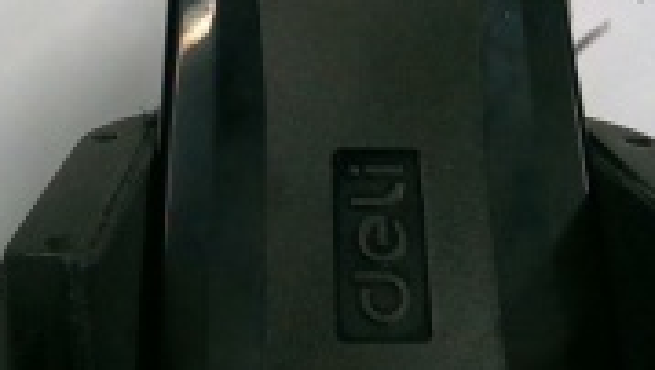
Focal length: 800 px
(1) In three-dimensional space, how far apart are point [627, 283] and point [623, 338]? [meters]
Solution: Approximately 0.005m.
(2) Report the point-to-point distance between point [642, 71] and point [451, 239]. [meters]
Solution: Best guess: 0.124m.
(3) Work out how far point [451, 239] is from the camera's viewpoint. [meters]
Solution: Its depth is about 0.080m.
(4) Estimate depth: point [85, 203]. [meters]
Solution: 0.075m from the camera.
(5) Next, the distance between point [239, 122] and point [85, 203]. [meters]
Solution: Around 0.018m, point to point.
